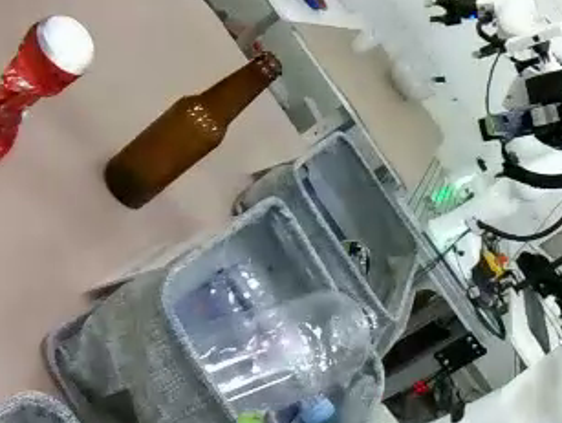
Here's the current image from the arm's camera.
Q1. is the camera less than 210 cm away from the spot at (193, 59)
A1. Yes.

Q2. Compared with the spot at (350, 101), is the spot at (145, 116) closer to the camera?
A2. Yes.

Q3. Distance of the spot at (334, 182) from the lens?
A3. 98.9 cm.

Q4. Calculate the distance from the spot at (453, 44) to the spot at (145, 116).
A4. 255.2 cm.

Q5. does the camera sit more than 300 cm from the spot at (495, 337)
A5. No.

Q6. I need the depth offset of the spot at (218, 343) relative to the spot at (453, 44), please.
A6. -241.8 cm.

